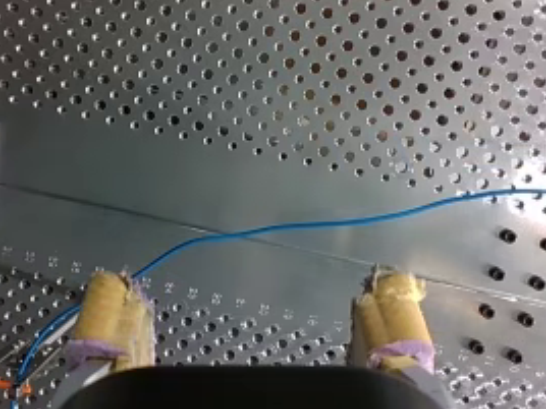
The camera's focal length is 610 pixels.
[request] If you stretched a string from pixel (145, 243) straight to pixel (343, 131), how long would it be? [mm] A rough figure will do.
[reply] about 181 millimeters
[request] Pixel (49, 78) — depth? [mm] A rough figure will do.
[reply] about 478 millimeters
[request] What is the direct line distance between pixel (49, 78) and pixel (302, 80)? [mm] A rough figure will do.
[reply] about 199 millimeters
[request] At what distance from the camera does pixel (145, 243) appear? [mm] A rough figure will do.
[reply] about 494 millimeters
[request] Work out how far pixel (302, 80) is from the camera's viewpoint. [mm] A rough figure will do.
[reply] about 469 millimeters
